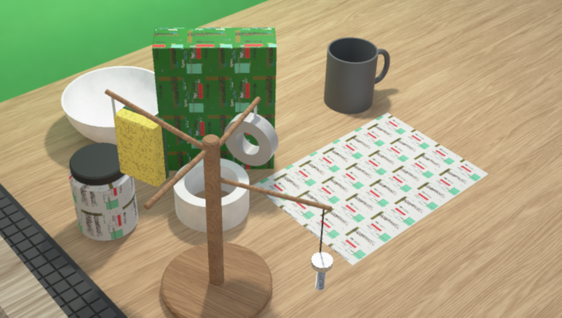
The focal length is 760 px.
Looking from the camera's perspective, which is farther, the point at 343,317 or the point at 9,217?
the point at 9,217

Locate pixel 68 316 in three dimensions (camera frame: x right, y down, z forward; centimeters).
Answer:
(-25.6, 19.0, 91.8)

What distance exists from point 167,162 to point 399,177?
1.314 ft

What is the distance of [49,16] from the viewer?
136.5cm

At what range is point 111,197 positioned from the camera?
3.240 feet

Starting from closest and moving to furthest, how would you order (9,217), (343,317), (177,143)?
(343,317), (9,217), (177,143)

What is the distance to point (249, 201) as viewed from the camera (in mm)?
1109

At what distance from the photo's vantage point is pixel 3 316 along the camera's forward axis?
1.148 feet

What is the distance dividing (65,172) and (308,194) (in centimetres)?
36.8

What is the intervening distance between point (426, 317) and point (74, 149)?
0.60 m

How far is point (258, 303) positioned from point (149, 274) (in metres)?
0.16

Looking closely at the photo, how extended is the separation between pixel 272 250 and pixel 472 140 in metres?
0.41

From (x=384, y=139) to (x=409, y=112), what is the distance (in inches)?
3.67

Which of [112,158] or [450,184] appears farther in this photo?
[450,184]

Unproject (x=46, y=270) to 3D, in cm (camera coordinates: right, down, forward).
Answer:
(-30.0, 14.2, 97.2)

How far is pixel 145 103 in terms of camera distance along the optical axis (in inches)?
49.65

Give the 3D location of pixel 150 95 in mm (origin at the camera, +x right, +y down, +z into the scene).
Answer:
(-216, -105, 1258)

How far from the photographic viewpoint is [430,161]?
119.1 cm

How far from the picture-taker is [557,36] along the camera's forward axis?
4.957ft

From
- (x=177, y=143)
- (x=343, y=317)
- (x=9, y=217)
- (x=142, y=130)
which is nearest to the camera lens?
(x=142, y=130)

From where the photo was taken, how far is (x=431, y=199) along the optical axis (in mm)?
1122

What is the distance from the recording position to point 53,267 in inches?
38.60
